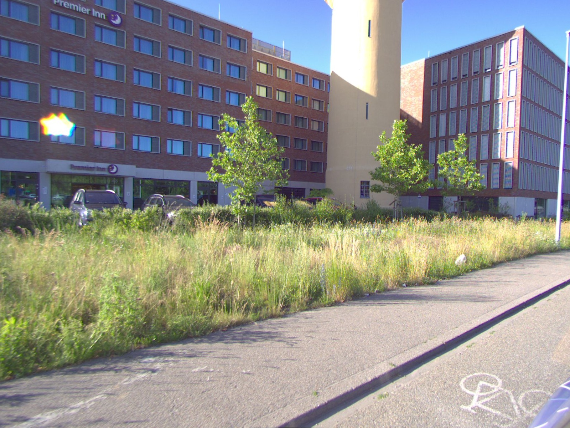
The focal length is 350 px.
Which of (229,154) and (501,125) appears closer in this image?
(229,154)

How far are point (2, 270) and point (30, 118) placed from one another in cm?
3035

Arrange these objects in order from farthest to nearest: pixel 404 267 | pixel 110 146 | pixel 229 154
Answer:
pixel 110 146
pixel 229 154
pixel 404 267

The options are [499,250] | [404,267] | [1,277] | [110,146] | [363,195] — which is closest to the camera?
[1,277]

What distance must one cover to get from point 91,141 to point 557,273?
33.9 meters

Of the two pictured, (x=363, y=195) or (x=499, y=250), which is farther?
(x=363, y=195)

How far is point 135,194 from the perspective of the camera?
34.2 m

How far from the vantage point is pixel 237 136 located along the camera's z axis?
1377 centimetres

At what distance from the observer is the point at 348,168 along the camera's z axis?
131 ft

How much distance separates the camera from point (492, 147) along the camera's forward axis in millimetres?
41732

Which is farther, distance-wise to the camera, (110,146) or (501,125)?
(501,125)

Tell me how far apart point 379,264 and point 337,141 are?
3525cm

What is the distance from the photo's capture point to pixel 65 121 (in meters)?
30.2

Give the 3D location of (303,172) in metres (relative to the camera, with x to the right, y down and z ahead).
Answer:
(2.71, -5.85, 51.61)

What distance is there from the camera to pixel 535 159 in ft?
139

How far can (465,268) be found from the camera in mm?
8536

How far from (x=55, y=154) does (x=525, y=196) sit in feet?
158

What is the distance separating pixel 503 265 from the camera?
30.8 ft

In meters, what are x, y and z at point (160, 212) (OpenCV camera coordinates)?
(-4.69, -0.06, 13.42)

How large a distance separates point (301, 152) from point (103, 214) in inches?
1608

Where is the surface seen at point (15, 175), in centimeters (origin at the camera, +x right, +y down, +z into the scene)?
(-2149, -295, 2842)

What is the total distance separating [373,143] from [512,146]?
1622cm

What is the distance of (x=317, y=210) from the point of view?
17.7 m
